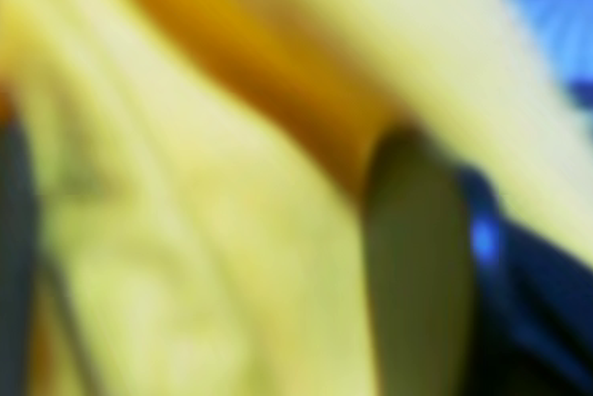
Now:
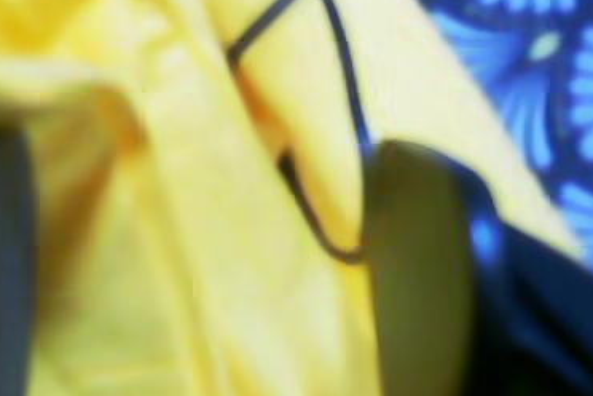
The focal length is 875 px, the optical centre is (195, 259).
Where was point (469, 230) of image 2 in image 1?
on the gripper
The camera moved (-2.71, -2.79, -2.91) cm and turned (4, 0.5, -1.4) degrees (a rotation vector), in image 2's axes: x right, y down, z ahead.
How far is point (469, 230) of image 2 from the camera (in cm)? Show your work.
In image 1: it moves with the camera, so can't triangulate
Estimated depth ≈ 8.3 cm
